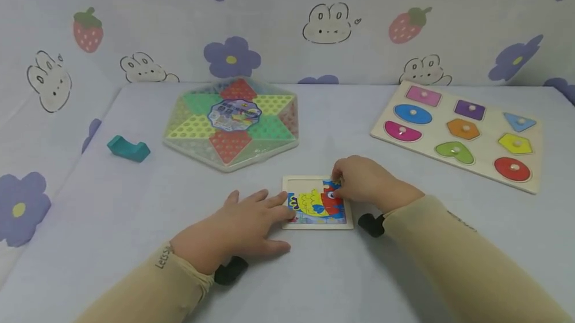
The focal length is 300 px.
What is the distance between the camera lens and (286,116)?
1.997 ft

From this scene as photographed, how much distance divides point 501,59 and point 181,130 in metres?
0.705

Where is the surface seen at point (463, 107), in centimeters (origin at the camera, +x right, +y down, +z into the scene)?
(38.0, -13.0, 64.1)

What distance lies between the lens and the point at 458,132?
0.592m

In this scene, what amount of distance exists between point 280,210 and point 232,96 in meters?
0.335

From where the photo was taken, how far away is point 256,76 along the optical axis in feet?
2.250

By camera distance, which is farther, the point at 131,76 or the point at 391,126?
the point at 131,76

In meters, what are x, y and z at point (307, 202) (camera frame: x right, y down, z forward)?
(0.033, 0.074, 0.486)

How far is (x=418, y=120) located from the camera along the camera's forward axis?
2.004 ft

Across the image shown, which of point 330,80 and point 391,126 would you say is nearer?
point 391,126

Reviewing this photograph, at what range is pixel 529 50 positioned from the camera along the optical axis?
65.1 cm

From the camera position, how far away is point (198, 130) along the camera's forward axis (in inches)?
22.77

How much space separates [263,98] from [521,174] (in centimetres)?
50.9

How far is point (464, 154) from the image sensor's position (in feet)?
1.824

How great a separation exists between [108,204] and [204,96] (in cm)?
30.8

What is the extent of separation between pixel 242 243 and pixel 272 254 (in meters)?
0.057

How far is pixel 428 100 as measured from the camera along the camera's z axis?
0.654m

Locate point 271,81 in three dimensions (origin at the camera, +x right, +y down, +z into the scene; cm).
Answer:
(-3.6, -20.4, 68.1)

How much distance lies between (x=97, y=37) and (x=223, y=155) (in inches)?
14.30

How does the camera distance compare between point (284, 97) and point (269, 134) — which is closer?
point (269, 134)

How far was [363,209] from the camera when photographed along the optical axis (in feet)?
1.507
